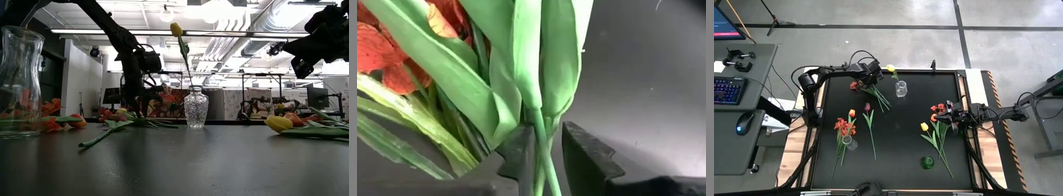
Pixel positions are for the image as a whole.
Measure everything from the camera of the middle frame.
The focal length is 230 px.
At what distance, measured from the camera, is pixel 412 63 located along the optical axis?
0.090 metres

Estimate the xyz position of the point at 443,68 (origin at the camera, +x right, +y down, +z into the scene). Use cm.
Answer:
(-3.4, -1.1, 8.8)

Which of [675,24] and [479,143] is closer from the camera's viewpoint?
[479,143]

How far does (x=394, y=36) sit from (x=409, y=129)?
4.2cm

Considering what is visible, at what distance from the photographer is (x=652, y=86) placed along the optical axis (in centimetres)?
15.4

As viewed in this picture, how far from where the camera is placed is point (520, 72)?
0.091 metres

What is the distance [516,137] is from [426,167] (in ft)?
0.172

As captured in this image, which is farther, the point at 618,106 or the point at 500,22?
the point at 618,106

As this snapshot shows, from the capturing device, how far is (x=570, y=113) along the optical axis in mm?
140

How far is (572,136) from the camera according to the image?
8.6cm

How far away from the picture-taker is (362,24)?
0.259 ft

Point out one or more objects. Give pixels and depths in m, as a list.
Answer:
- green stems (541, 176): 0.118 m

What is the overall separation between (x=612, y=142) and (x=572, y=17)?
0.097m

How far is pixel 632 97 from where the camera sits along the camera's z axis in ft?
0.496

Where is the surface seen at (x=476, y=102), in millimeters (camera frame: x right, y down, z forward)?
(-23, 2, 96)

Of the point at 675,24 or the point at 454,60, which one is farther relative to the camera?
the point at 675,24

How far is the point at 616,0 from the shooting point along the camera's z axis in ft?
0.427

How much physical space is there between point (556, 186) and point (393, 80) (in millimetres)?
94
